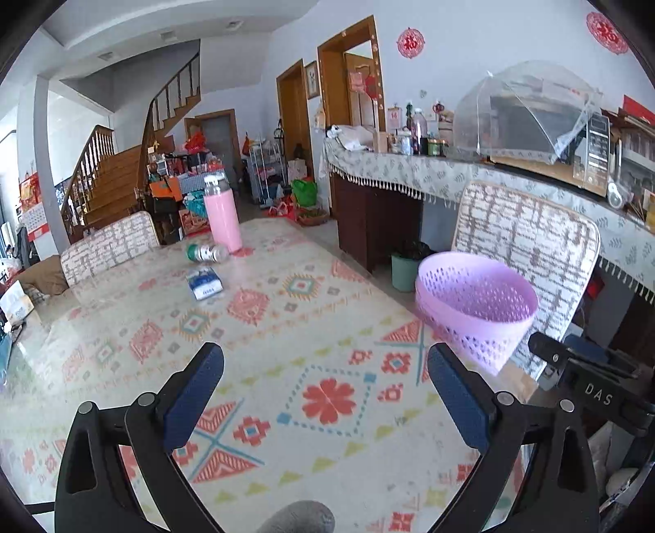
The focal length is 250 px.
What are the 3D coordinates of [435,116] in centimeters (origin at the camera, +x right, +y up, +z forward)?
(73.5, 105.2, 134.1)

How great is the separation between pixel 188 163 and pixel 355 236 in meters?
2.526

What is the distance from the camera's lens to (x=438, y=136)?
1224mm

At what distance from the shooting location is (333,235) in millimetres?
2591

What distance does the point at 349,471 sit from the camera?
16.1 cm

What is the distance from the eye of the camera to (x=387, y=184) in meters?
1.286

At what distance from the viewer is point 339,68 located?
217.9 centimetres

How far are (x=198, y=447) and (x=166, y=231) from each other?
2938 millimetres

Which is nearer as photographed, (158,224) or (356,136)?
(356,136)

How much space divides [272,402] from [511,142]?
3.280 ft

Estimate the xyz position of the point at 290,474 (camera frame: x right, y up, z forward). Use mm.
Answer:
(-30, -171, 162)

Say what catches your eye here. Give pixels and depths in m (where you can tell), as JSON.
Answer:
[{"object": "plastic bottle", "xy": [207, 253], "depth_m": 0.508}, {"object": "patterned tablecloth", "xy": [328, 394], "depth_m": 0.236}, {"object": "green bin", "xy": [403, 271], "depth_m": 1.550}, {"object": "tall pink flask", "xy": [223, 215], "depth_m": 0.517}, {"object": "basket", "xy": [475, 312]}]

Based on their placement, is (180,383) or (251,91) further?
(251,91)

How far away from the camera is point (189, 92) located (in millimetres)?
3361

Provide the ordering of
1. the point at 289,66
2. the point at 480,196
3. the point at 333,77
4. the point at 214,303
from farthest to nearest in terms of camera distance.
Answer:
the point at 289,66 → the point at 333,77 → the point at 480,196 → the point at 214,303

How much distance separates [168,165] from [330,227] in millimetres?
2189

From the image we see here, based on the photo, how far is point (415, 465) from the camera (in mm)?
156

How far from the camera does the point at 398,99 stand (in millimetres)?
1543
